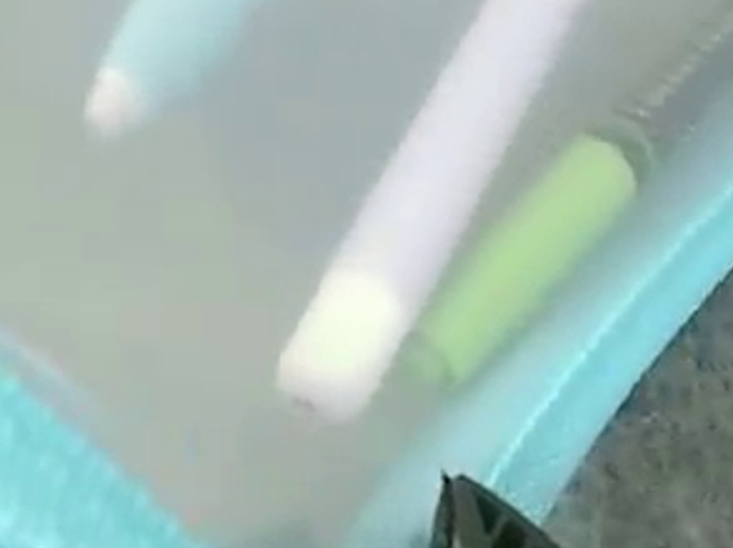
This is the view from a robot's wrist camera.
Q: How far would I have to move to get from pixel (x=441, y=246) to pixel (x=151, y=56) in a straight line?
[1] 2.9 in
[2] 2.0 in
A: 2
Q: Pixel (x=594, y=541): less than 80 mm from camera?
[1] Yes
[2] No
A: 2
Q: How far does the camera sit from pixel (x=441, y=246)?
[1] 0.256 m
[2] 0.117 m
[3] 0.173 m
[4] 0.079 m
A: 3
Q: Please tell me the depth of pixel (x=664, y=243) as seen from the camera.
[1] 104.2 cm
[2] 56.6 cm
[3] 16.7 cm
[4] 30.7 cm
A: 3
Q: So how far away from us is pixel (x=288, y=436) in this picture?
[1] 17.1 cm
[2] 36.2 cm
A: 1
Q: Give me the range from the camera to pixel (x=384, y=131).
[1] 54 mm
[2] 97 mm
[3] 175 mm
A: 3
